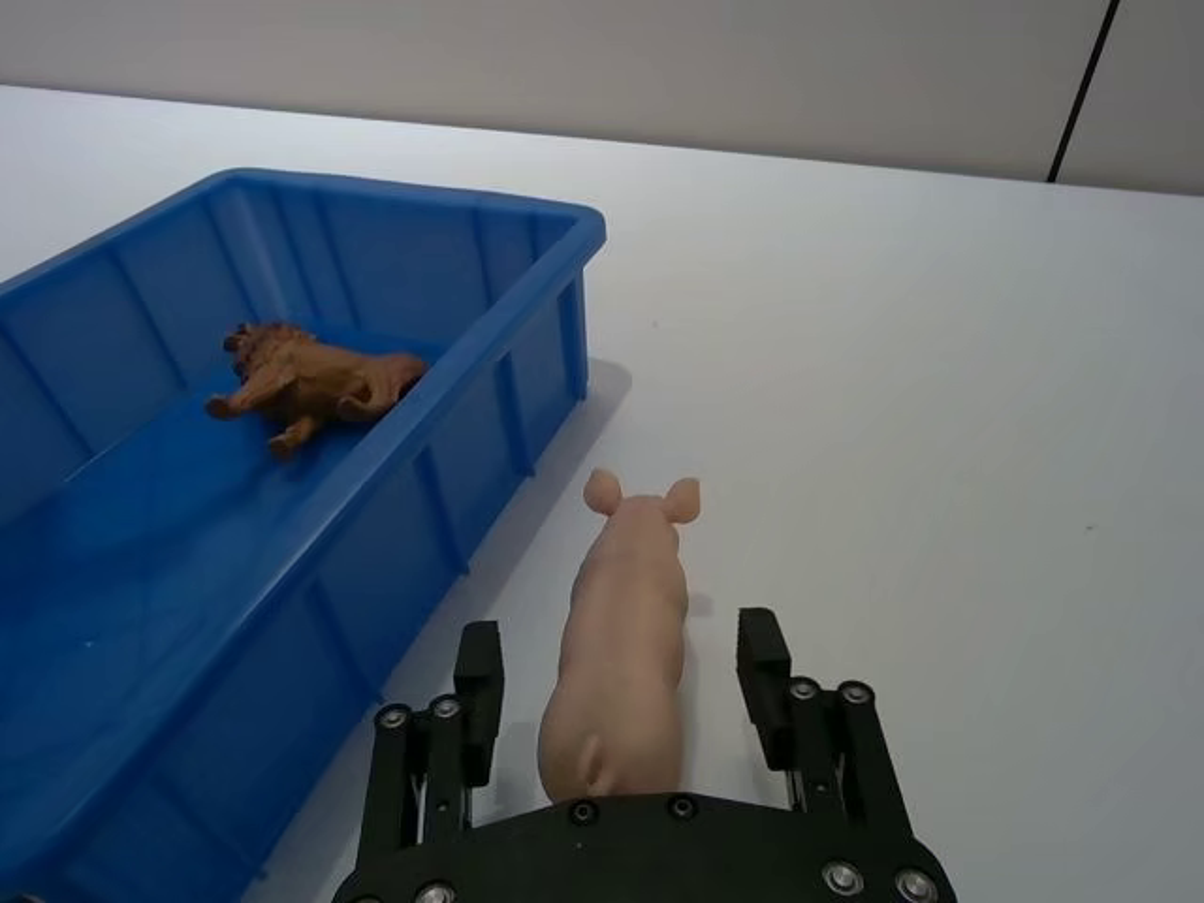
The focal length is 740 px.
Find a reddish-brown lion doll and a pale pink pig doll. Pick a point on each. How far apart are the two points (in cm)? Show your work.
Reddish-brown lion doll: pixel (311, 371), depth ≈ 27.4 cm
Pale pink pig doll: pixel (621, 633), depth ≈ 15.8 cm
Offset in the image plane ≈ 13.1 cm
Depth offset = 27.4 - 15.8 = 11.6 cm
Total distance = sqrt(offset in the image plane^2 + depth offset^2) = sqrt(13.1^2 + 11.6^2) = 17.5 cm
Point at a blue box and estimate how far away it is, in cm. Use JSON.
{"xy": [555, 224], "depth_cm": 26.8}
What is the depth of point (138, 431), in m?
0.29
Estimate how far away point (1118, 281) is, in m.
0.35
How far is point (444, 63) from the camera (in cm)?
53.5
